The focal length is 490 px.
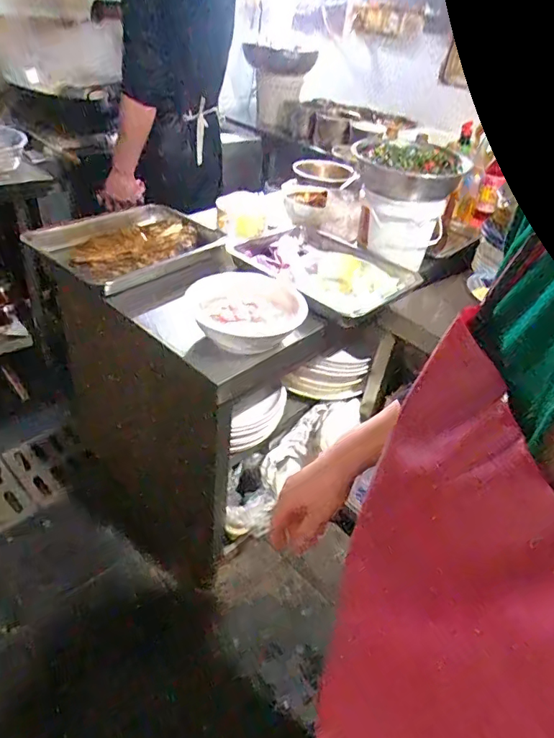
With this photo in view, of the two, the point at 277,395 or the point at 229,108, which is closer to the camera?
the point at 277,395

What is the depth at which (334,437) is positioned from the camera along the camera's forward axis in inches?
49.08

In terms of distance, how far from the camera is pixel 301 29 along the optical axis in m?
2.18

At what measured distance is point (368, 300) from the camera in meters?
1.10

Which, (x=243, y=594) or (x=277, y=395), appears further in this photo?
(x=243, y=594)

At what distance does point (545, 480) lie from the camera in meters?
0.20

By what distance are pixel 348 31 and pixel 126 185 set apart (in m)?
1.46

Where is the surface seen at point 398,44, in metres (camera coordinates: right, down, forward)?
(0.526, -1.406, 2.135)

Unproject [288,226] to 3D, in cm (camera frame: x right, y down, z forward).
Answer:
(3.2, -38.4, 132.9)

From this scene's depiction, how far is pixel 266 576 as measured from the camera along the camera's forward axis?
1.38m

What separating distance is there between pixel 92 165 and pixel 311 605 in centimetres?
134.6

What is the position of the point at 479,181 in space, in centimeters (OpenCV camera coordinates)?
(62.3, -57.7, 151.5)

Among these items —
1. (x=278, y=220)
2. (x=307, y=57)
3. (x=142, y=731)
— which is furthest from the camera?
(x=307, y=57)

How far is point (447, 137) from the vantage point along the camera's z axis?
6.900ft

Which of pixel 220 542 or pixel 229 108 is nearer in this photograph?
pixel 220 542

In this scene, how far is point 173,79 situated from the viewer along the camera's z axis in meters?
1.35

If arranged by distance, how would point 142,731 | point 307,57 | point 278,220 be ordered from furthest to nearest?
point 307,57, point 278,220, point 142,731

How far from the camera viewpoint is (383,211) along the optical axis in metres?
1.08

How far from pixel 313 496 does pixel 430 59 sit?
220.1 cm

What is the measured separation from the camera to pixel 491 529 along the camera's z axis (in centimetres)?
21.5

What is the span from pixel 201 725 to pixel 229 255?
104.5cm

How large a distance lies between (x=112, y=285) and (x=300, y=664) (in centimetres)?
101.8

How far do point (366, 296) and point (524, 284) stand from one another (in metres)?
0.41
